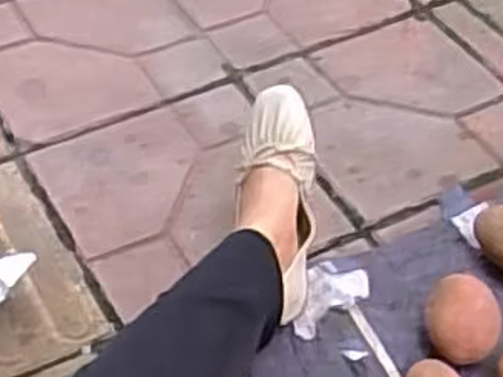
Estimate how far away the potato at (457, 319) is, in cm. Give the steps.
Opposite edges: (462, 273), (462, 366)
Actual span ≈ 9.4 cm
Span in pixels = 366 − 273 = 93 px
Focal length ≈ 940 px
Depth = focal length × actual span / span in pixels = 940 × 9.4 / 93 = 95.0 cm
